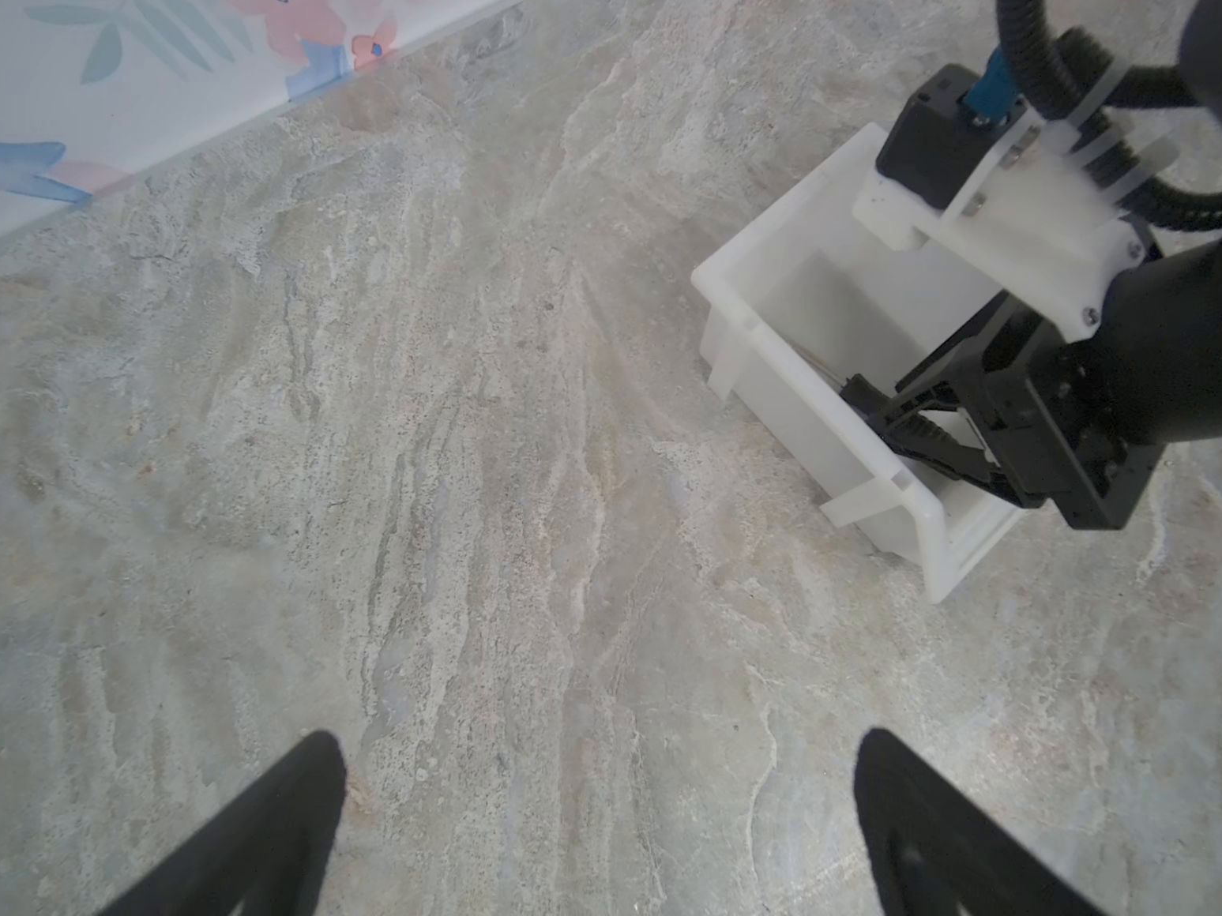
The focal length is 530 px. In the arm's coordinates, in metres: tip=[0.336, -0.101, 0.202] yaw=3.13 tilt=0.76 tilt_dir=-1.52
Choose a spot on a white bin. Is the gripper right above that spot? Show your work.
White bin: pixel (803, 282)
Where the gripper would land: (627, 658)
Error right in the picture: about 0.108 m
Error up in the picture: about 0.195 m
Picture right, in the arm's axes = (cos(yaw), sin(yaw)) = (cos(3.13), sin(3.13)) = (-1.000, 0.012)
Picture up, in the arm's axes = (-sin(yaw), cos(yaw)) = (-0.012, -1.000)
Move = error right * picture right + error up * picture up = 0.108 * (-1.000, 0.012) + 0.195 * (-0.012, -1.000) = (-0.110, -0.194) m
Goal = tip + move = (0.336, -0.101) + (-0.110, -0.194) = (0.226, -0.295) m
Length of the move = sqrt((-0.110)^2 + (-0.194)^2) = 0.223 m
Lined up (within 0.02 m)? 0.223 >= 0.02, so no
